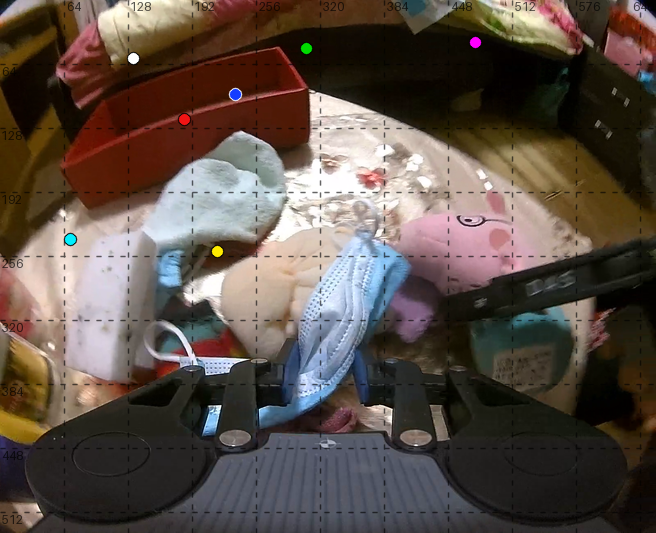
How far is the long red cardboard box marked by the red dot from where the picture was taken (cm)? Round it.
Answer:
24
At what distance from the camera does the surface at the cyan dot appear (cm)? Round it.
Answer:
25
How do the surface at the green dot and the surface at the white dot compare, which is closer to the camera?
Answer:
surface at the white dot
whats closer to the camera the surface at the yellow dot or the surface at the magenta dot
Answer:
surface at the yellow dot
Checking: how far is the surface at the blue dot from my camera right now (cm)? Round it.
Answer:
38
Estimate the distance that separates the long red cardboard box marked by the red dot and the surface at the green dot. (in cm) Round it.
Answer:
38
